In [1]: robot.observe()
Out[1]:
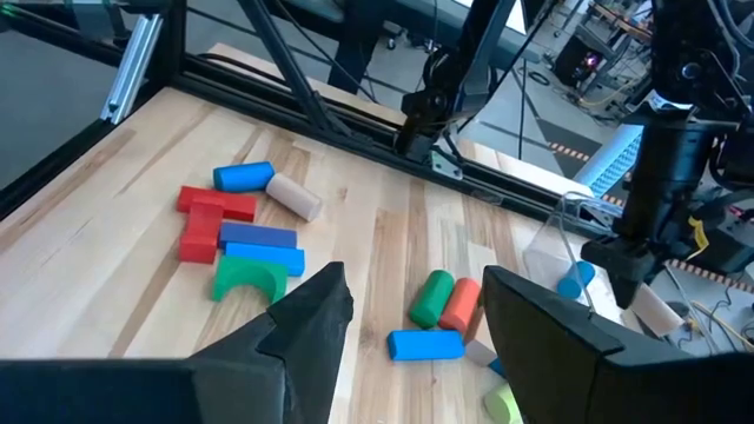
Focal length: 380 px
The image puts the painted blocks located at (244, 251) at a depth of 360 mm.
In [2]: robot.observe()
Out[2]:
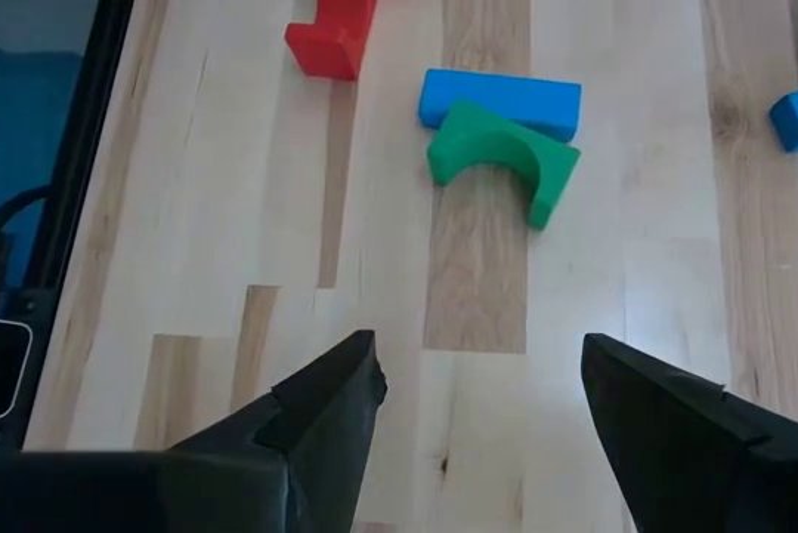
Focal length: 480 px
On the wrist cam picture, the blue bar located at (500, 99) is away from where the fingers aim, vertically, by 50 mm up.
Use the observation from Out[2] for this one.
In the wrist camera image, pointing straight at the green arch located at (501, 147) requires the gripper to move up.
